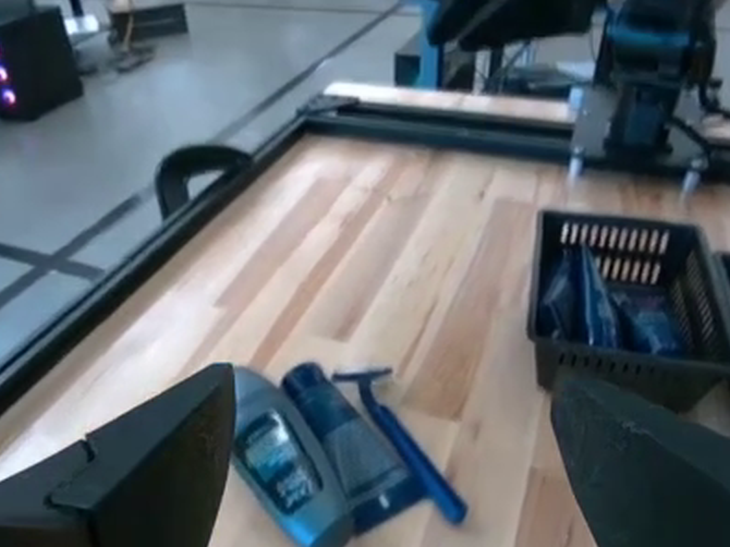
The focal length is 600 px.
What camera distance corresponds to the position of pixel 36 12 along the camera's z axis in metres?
3.298

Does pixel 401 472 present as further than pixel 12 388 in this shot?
No

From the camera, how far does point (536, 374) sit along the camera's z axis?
1.283 feet

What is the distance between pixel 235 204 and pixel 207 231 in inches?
2.15

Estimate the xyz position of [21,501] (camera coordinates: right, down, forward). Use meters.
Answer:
(-0.035, 0.024, 0.059)

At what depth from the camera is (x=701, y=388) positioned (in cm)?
33.3

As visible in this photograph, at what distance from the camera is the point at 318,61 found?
394.4 centimetres

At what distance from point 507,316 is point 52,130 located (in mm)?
3360

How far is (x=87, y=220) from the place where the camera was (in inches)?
92.99

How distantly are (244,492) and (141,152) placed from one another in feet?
9.455

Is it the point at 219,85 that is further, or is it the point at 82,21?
the point at 82,21

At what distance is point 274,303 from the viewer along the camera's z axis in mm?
459

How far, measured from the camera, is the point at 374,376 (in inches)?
14.85

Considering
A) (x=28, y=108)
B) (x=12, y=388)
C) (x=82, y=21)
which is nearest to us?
(x=12, y=388)

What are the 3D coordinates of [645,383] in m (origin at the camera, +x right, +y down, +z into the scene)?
(0.158, 0.062, 0.339)

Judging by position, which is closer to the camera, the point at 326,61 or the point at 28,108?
the point at 28,108

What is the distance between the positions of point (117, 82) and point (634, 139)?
3.840 m

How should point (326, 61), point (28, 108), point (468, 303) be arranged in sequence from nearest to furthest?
point (468, 303)
point (28, 108)
point (326, 61)

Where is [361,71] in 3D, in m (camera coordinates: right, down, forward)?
(-0.027, -1.236, 3.726)

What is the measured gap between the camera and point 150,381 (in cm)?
39.3

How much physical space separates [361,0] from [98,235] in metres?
3.902

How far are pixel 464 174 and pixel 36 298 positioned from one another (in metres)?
1.758

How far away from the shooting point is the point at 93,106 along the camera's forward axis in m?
3.444
